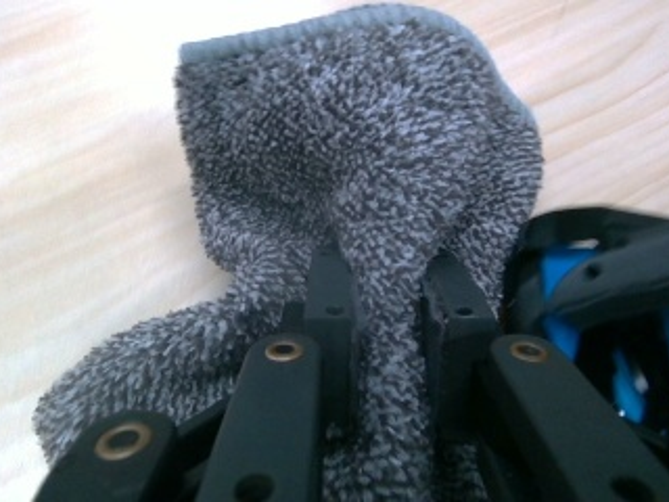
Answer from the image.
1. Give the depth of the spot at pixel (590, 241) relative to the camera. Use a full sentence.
Looking through the camera, the spot at pixel (590, 241) is about 11.4 centimeters away.
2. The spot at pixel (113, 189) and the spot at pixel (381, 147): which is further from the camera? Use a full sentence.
Ranking the spot at pixel (113, 189) and the spot at pixel (381, 147) by depth, the farther comes out as the spot at pixel (113, 189).
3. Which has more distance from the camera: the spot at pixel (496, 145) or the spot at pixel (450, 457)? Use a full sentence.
Seen from the camera, of the spot at pixel (450, 457) and the spot at pixel (496, 145) the further one is the spot at pixel (496, 145).
